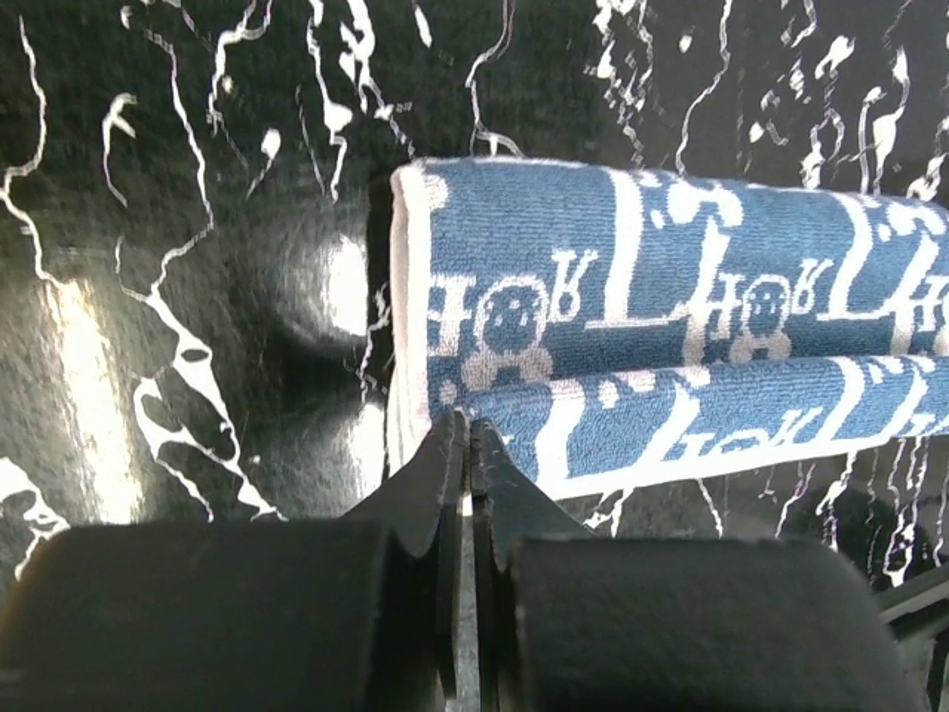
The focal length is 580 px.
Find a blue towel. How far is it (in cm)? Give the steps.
Pixel: (650, 327)
Opposite edges: (667, 480), (672, 174)
Size in the image = √((672 - 667)² + (480 - 174)²) = 306 px
Actual size ≈ 10.4 cm
Depth = focal length × actual size / size in the image = 580 × 10.4 / 306 = 19.7 cm
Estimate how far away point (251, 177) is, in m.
0.166
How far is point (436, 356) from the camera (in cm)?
17.0
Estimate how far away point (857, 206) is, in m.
0.234
